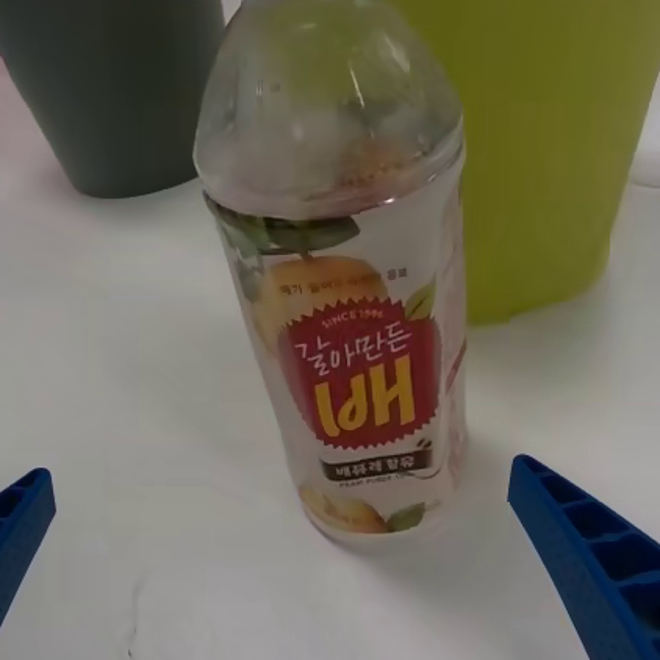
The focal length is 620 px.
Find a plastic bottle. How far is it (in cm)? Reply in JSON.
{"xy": [330, 165], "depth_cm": 12.9}
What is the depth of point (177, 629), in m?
0.206
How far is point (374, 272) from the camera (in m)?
0.144
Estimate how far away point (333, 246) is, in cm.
13.8
